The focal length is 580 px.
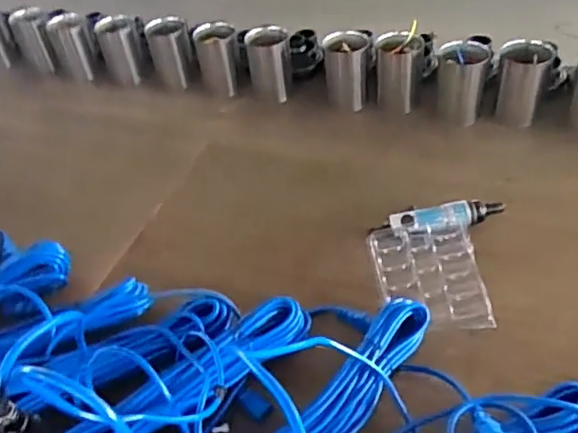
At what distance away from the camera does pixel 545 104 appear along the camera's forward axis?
1118mm

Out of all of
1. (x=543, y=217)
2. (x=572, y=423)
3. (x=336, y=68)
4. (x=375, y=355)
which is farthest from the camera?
(x=336, y=68)

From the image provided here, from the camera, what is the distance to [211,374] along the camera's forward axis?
0.680m

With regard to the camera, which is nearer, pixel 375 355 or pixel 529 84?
pixel 375 355

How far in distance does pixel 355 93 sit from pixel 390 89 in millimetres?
73

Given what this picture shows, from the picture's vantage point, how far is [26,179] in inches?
46.73

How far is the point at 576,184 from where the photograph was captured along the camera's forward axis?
94.7 centimetres

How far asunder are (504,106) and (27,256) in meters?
0.890

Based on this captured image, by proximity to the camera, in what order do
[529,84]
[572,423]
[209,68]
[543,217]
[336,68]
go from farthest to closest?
[209,68] > [336,68] > [529,84] > [543,217] > [572,423]

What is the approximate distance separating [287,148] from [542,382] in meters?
0.567

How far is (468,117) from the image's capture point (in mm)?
1142

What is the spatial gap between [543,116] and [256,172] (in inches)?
22.58

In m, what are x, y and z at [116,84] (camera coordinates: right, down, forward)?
(-0.435, -0.334, 1.461)

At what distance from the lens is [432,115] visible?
3.908ft

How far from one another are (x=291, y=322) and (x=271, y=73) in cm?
67.7

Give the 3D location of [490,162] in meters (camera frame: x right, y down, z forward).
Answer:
(0.353, -0.094, 1.016)

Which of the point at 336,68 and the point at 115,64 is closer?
the point at 336,68

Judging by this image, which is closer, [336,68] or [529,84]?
[529,84]

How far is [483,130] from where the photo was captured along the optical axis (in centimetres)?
111.1

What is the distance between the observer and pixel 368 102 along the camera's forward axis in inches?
48.68

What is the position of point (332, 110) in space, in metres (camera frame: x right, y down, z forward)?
(0.093, -0.228, 1.244)

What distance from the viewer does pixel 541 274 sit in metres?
0.835

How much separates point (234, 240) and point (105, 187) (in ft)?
1.226
